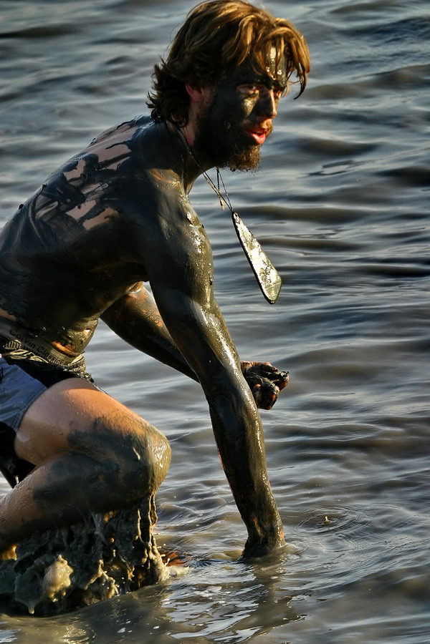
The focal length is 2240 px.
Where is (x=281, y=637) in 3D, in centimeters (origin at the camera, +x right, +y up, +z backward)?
(18, -88, -619)

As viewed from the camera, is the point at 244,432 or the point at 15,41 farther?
the point at 15,41

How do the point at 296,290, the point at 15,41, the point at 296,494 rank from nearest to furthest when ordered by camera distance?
the point at 296,494 < the point at 296,290 < the point at 15,41

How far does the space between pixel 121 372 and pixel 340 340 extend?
1.15 m

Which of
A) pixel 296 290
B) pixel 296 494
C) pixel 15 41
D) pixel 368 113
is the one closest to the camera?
pixel 296 494

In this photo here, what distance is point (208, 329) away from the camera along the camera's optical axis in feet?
21.4

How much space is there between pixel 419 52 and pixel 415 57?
194 millimetres

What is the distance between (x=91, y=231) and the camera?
6.77 metres

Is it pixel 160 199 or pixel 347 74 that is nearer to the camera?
pixel 160 199

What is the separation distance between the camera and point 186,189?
6.99m

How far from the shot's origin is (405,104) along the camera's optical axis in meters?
20.2

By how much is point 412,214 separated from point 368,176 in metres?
1.69

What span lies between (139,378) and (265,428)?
5.15ft

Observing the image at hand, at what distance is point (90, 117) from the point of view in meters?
21.5

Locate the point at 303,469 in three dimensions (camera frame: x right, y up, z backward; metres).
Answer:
(0.36, -0.60, -8.99)

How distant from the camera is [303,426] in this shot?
32.2ft

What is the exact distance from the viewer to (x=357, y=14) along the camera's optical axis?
79.9ft

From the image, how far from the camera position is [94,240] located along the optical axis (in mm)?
6773

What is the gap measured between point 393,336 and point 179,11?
15.2m

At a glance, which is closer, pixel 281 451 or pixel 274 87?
pixel 274 87

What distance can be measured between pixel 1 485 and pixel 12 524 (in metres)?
2.36

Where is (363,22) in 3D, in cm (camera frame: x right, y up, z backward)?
(159, 321, -2391)

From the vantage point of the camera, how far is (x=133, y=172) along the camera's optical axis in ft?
22.0
